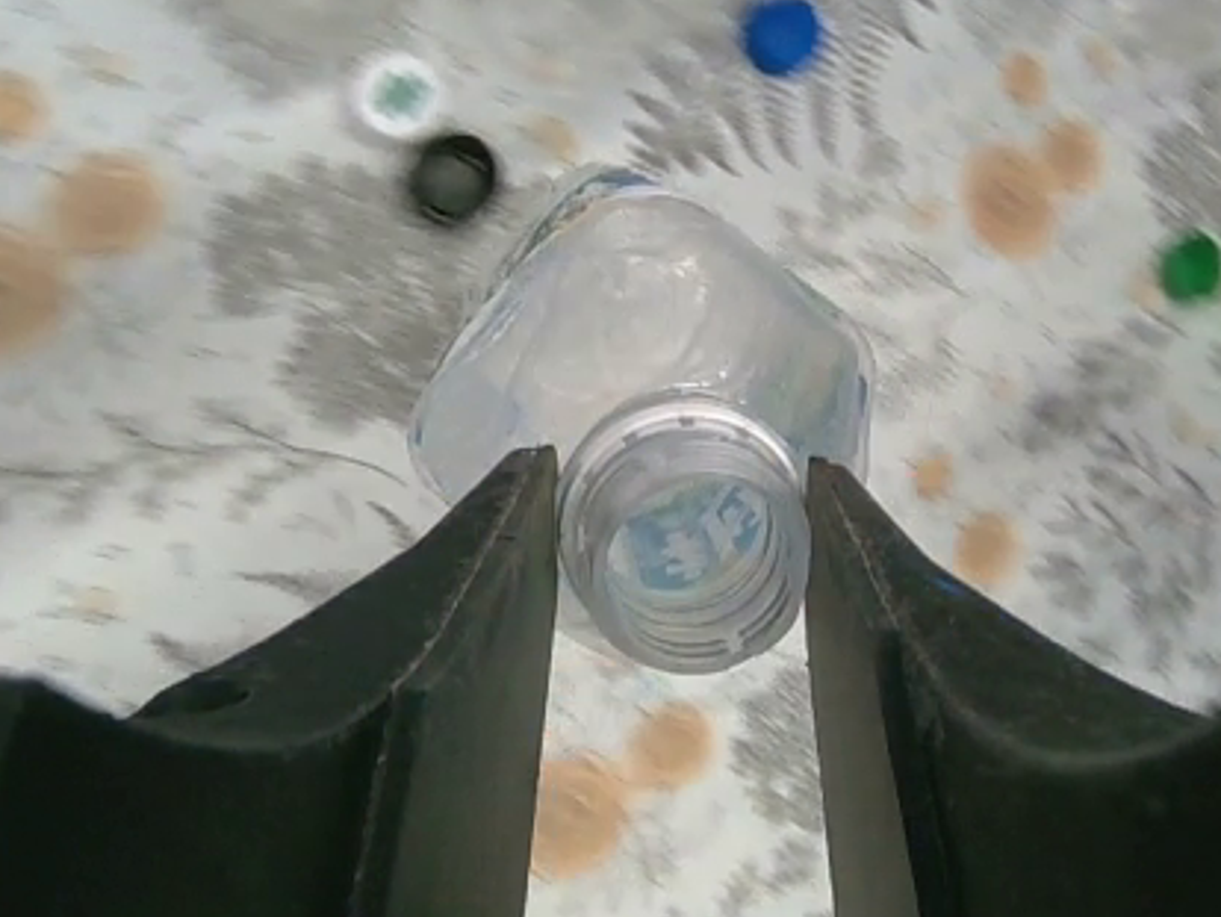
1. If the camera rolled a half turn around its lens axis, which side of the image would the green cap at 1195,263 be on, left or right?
left
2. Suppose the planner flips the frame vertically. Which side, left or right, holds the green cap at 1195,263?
right
